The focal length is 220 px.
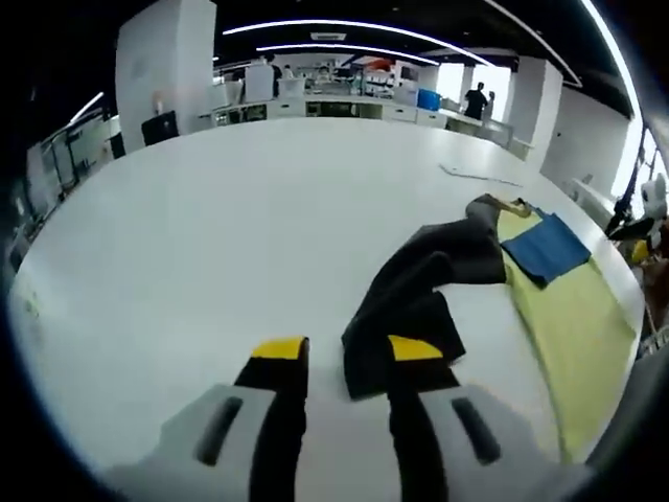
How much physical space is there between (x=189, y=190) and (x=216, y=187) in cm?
6.0

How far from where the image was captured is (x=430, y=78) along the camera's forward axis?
201.17 inches

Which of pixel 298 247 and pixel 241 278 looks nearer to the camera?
pixel 241 278

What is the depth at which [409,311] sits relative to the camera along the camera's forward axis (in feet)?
0.493

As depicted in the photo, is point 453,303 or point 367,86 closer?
point 453,303

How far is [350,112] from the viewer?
2810mm

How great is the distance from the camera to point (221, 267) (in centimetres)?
19.6

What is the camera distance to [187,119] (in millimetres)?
1593

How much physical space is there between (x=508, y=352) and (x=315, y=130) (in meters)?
0.721

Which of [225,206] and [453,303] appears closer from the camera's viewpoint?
[453,303]

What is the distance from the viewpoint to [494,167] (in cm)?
54.9

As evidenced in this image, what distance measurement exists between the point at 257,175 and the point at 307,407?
0.359m

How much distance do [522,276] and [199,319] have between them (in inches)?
13.61

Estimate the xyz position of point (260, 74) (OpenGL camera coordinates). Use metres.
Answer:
(-0.808, 1.657, -1.540)

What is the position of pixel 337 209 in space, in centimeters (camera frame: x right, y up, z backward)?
(-0.9, 4.7, -28.4)

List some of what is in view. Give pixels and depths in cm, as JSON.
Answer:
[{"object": "white table", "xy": [210, 241], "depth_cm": 22.4}]

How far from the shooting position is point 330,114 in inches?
108.90

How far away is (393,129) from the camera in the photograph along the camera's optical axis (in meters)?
0.732
